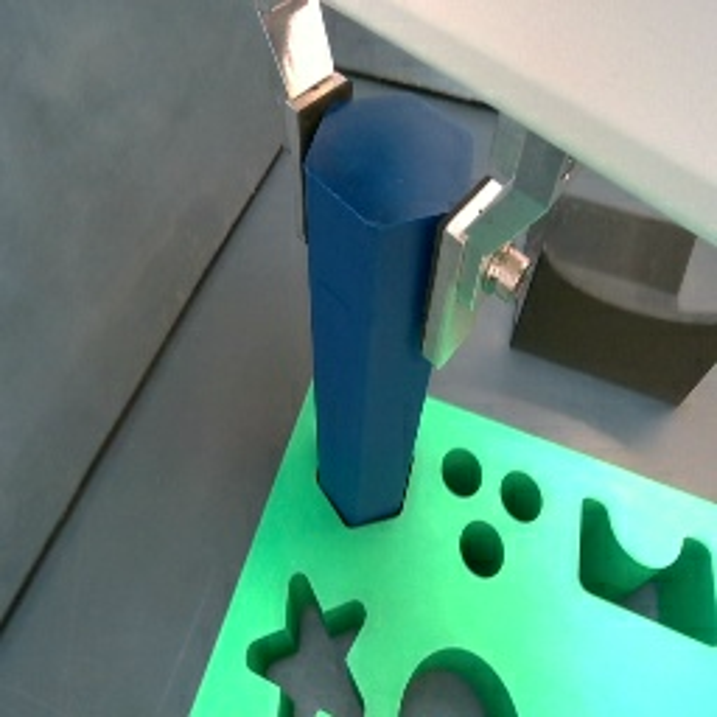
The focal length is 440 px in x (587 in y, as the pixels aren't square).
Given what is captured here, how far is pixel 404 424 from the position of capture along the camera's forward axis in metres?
0.180

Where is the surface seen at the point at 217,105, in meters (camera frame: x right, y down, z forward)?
(-0.114, -0.166, 0.375)

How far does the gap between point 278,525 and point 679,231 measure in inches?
13.21

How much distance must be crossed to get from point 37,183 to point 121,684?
0.731 ft

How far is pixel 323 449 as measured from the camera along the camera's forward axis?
21.1cm

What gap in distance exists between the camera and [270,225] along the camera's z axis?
1.327 feet

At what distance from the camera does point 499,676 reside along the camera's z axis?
19.4cm

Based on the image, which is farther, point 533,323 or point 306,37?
point 533,323

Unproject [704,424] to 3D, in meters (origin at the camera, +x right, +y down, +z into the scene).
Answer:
(0.246, 0.033, 0.302)

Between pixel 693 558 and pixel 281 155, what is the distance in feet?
1.359

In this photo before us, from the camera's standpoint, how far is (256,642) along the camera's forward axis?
0.206 m

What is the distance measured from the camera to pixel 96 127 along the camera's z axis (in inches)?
11.16

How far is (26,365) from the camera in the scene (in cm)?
26.0

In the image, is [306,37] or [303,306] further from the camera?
[303,306]

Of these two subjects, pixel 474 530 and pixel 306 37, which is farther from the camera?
pixel 474 530

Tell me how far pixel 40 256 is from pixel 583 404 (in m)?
0.366

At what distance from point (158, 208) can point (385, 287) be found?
26.5 centimetres

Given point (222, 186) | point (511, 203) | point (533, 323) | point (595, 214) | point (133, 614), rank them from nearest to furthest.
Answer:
point (511, 203) < point (133, 614) < point (533, 323) < point (595, 214) < point (222, 186)

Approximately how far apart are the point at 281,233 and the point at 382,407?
0.864ft

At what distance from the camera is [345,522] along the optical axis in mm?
226

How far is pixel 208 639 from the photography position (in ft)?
0.817

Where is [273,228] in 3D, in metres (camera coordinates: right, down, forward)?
(-0.071, -0.092, 0.402)

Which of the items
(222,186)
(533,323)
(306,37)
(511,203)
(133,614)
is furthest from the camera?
(222,186)
